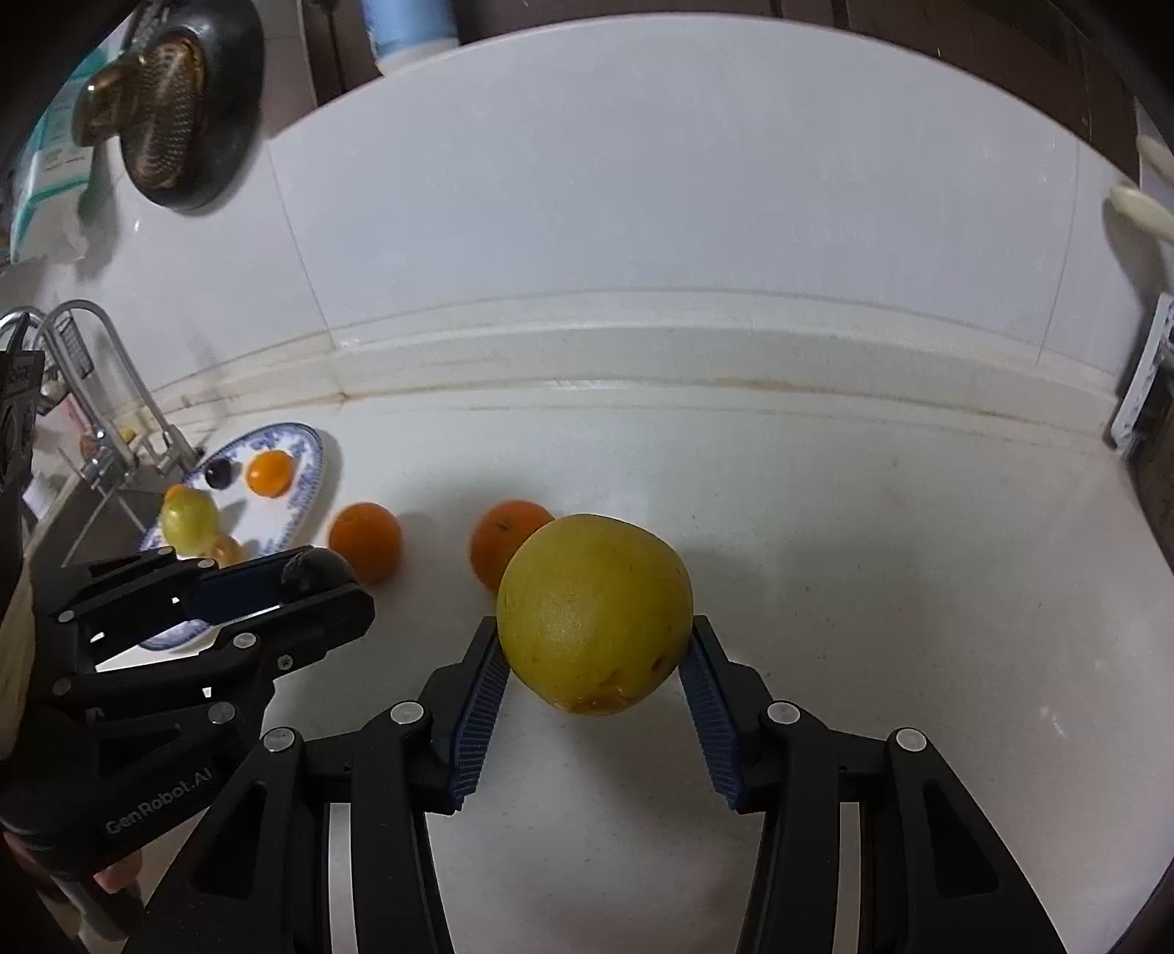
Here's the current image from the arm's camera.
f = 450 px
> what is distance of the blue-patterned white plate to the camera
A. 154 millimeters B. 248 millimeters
B
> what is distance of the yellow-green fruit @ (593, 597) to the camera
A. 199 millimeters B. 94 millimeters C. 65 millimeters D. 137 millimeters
B
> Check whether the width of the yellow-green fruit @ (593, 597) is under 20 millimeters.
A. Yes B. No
B
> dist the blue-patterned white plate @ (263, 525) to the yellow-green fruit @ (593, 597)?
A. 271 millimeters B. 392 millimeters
A
